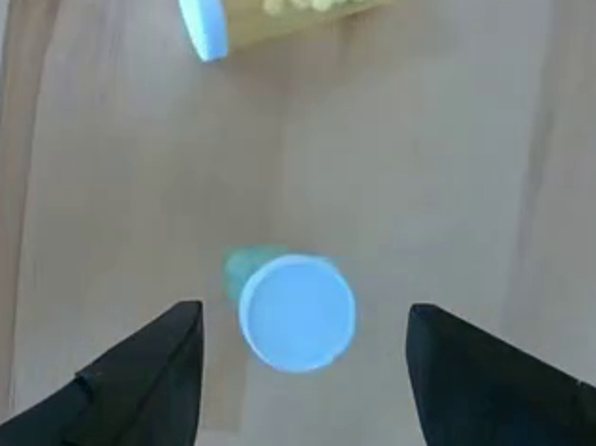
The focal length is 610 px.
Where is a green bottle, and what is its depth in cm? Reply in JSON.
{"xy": [296, 313], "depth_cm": 13.6}
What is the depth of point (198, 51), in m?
0.188
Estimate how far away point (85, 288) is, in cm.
19.5
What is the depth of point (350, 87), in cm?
20.4
